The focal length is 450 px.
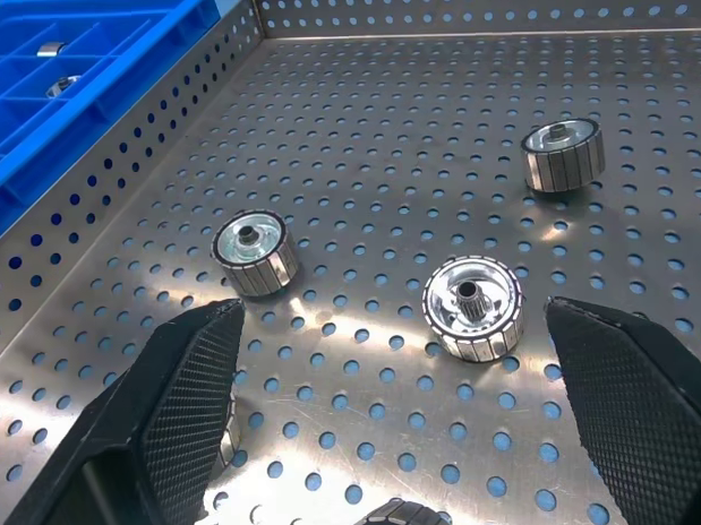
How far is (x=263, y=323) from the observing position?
226 millimetres

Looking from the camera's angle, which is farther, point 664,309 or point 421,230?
point 421,230

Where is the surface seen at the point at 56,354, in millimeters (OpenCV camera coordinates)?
(-158, 50, 235)

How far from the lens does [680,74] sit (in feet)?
0.97

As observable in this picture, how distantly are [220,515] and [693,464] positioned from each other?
0.17 m

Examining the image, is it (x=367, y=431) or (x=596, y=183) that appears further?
(x=596, y=183)

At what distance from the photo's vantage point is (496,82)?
329mm

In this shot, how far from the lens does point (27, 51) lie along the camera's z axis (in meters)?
0.42

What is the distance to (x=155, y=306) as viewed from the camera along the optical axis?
24.6cm

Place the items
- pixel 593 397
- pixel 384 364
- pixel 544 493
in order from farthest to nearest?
pixel 384 364, pixel 544 493, pixel 593 397

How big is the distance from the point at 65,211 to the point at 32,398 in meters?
0.11

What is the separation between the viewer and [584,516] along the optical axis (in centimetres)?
15.4

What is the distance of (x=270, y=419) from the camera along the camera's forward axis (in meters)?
0.20

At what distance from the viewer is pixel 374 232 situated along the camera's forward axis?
0.827ft

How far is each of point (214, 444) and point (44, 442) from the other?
17.7cm

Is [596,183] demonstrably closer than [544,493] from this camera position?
No

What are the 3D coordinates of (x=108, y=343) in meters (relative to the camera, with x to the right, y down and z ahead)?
(-0.130, 0.043, 0.236)

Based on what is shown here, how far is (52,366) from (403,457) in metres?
0.19

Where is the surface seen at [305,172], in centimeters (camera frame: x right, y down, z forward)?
(-3.0, -6.0, 29.7)

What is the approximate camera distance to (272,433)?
0.19 meters

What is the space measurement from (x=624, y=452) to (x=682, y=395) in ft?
0.06

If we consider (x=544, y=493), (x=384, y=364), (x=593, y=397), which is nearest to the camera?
(x=593, y=397)

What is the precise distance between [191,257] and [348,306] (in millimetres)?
105
